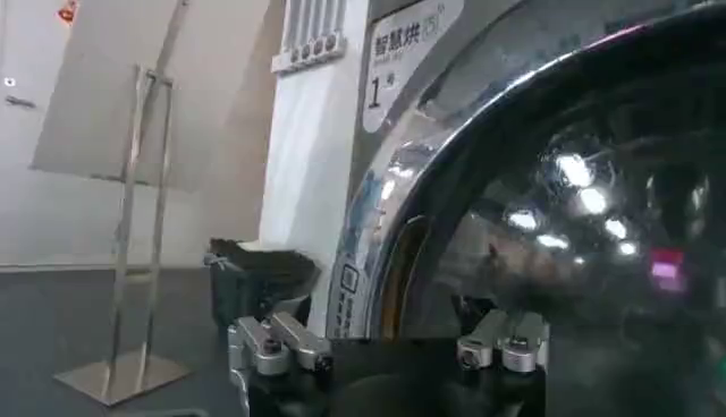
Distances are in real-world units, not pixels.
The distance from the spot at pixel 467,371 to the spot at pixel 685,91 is 248 mm.
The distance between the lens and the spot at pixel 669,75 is 245 mm.
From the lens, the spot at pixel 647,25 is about 226 mm away.
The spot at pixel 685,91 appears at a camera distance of 244 mm.
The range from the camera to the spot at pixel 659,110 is 257 mm.
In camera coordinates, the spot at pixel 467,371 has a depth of 133 mm.
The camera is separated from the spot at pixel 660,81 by 249 mm.
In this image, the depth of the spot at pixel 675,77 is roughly 244 mm.
